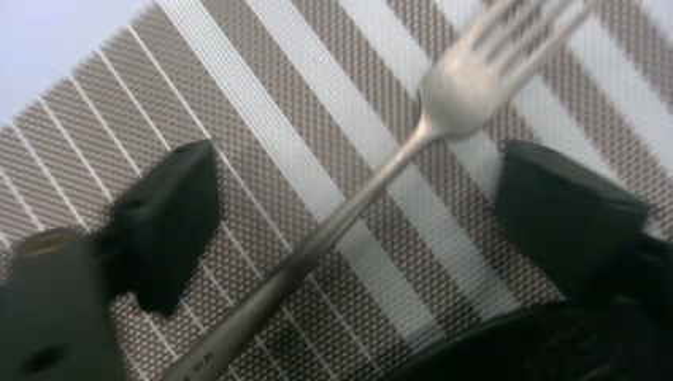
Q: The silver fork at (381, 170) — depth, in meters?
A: roughly 0.104 m
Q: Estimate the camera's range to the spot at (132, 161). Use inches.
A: roughly 4.3 in
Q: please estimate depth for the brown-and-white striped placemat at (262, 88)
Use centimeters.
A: roughly 10.7 cm
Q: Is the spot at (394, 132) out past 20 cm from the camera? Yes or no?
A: no
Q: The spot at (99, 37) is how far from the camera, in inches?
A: roughly 4.3 in
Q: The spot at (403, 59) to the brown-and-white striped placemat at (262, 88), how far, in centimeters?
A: roughly 4.4 cm
